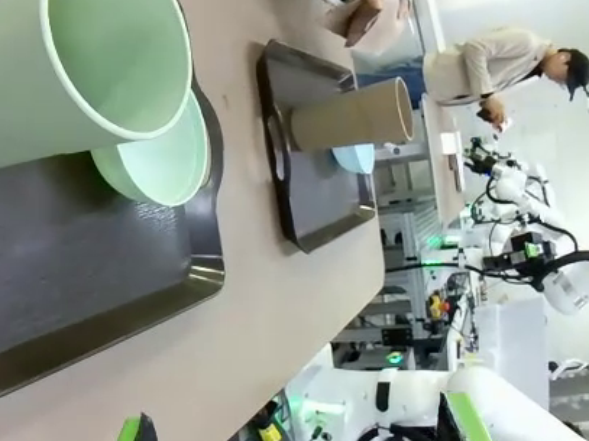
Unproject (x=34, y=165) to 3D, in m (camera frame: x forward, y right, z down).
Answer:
(0.326, -0.176, -0.038)

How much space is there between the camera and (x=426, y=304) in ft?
7.854

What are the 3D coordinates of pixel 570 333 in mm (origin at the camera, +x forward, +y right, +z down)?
(4193, 2477, 989)

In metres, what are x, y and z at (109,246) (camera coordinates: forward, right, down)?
(0.387, -0.142, 0.020)

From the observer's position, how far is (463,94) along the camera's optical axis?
241.3 centimetres

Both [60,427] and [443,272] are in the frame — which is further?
[443,272]

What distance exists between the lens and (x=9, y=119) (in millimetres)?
177

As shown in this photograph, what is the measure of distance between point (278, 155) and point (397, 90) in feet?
0.630

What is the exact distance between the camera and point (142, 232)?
0.425m

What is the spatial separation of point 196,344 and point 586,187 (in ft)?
15.616

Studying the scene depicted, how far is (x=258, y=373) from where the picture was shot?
0.585 m

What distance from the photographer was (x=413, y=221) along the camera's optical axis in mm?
2503

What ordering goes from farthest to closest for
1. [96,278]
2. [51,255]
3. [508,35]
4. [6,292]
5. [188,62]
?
[508,35] > [96,278] > [51,255] > [6,292] > [188,62]

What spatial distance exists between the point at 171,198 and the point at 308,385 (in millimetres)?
730

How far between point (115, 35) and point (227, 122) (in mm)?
351

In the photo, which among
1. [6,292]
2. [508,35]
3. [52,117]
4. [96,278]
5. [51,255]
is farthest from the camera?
[508,35]

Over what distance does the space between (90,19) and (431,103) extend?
238.1 cm

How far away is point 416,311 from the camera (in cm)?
238.9

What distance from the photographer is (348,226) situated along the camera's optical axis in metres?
0.848

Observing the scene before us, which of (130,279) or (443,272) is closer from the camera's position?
(130,279)

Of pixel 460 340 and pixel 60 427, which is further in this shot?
pixel 460 340

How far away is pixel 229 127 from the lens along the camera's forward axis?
58.4 cm

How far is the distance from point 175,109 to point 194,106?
8.45 inches
